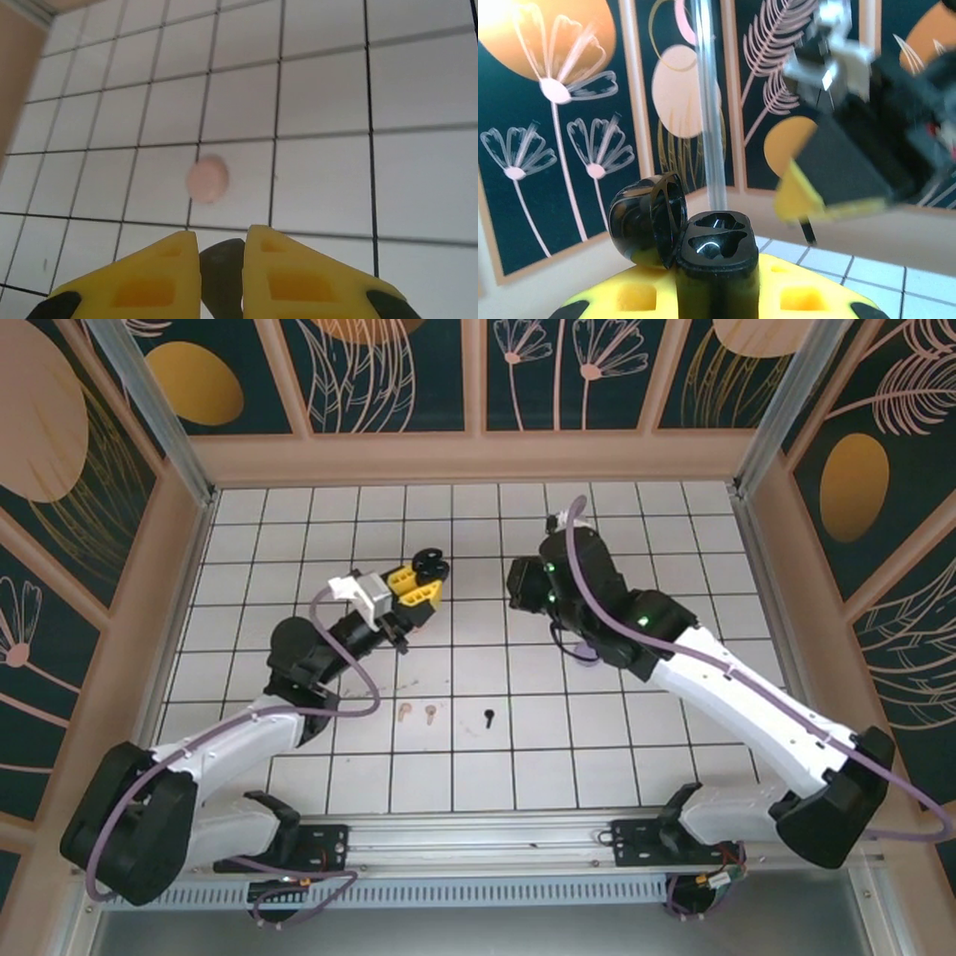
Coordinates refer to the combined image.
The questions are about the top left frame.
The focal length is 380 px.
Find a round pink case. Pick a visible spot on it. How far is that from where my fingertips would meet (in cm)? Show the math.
Where the fingertips would meet: at (221, 251), depth ≈ 9.3 cm
Round pink case: at (208, 178), depth ≈ 42.5 cm
Forward = object depth − fingertip depth = 42.5 − 9.3 = 33.2 cm
Right of the fingertips ≈ -0.7 cm
Down from the fingertips ≈ 4.0 cm
Total distance = √(forward² + right² + down²) = √(33.2² + (-0.7)² + 4.0²) = 33.4 cm
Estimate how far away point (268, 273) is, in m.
0.07
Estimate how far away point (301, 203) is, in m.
0.38
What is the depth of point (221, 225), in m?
0.41
